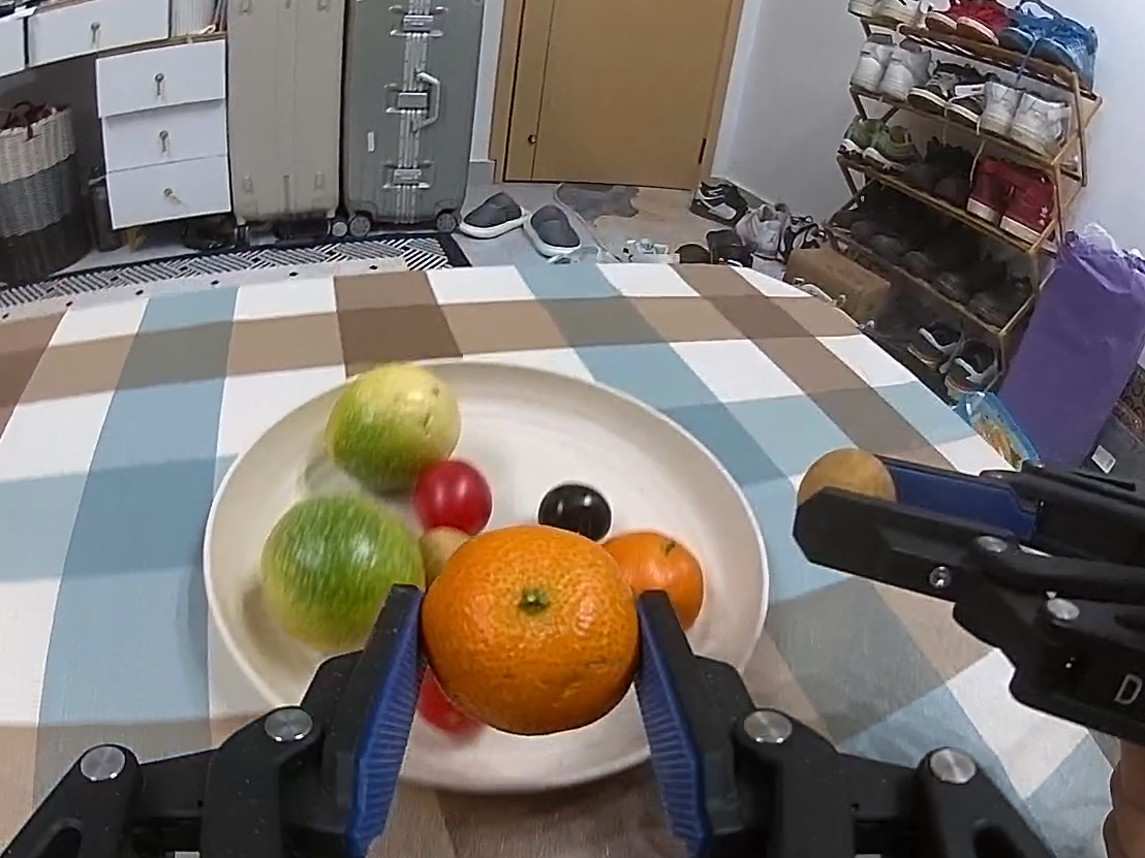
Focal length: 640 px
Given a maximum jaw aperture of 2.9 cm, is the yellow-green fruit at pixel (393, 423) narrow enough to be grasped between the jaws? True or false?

false

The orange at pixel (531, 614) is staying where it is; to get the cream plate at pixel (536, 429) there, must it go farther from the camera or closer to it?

closer

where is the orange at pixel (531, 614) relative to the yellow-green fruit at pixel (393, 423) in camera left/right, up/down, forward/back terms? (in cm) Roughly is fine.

right 6 cm, down 4 cm, back 15 cm

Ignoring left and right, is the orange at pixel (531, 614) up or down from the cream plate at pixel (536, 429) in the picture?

down

